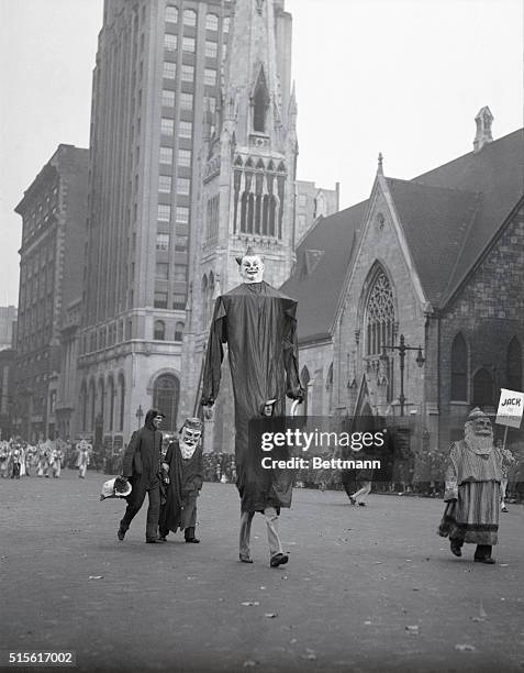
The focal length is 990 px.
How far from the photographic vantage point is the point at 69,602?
7219mm

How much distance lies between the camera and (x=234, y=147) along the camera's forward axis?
73062 mm

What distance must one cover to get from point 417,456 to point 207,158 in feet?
158

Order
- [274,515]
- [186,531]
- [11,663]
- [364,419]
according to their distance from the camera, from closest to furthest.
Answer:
1. [11,663]
2. [274,515]
3. [186,531]
4. [364,419]

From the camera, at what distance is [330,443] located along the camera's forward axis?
9320 mm

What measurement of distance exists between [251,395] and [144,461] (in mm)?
4062

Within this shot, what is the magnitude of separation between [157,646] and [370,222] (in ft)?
134

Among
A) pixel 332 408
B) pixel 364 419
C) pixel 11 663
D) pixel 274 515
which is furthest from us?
pixel 332 408

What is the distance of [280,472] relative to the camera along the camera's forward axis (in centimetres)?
954

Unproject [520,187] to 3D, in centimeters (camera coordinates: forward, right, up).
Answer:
(4338, 1131, 652)

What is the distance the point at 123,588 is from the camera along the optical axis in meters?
8.10

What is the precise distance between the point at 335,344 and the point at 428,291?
26.3 feet

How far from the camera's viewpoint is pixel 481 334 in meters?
41.8

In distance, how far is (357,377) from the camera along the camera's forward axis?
154 feet

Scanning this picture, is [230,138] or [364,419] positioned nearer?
[364,419]

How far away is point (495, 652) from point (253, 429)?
3.93 metres

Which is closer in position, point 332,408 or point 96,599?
point 96,599

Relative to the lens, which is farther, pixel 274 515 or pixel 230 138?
pixel 230 138

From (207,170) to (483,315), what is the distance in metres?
38.2

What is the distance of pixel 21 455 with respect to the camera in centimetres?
4356

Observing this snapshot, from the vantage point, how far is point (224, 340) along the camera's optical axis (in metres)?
9.98

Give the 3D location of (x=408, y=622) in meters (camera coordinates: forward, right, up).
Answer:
(6.75, 1.00, -1.95)

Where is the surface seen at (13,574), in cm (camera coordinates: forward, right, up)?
(885, -222, -213)
